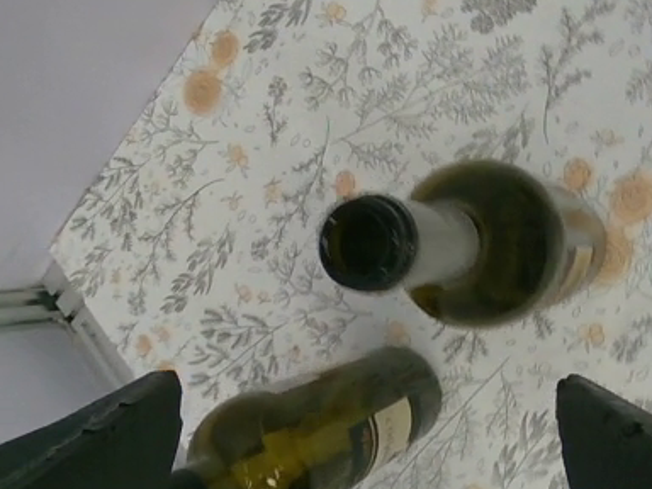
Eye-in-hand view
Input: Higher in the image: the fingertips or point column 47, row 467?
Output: the fingertips
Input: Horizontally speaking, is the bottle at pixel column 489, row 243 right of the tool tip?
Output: yes
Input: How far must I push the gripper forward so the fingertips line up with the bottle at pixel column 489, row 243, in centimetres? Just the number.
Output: 9.4
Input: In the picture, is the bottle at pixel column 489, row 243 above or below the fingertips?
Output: above
